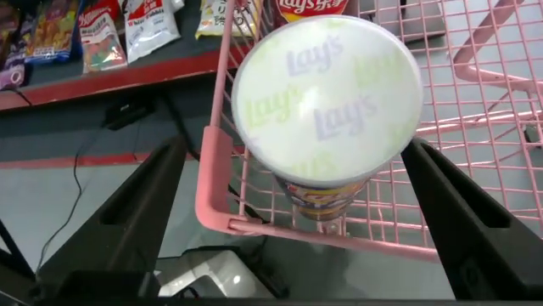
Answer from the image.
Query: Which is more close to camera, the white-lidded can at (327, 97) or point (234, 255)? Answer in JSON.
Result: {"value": "white-lidded can at (327, 97)"}
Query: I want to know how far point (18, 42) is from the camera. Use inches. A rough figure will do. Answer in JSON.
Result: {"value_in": 30}
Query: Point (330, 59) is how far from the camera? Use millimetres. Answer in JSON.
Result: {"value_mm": 90}
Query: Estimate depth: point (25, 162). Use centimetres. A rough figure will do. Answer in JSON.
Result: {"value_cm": 133}
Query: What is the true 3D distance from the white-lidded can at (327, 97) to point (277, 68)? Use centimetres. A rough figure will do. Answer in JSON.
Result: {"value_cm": 2}
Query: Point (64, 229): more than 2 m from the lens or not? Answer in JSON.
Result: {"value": false}
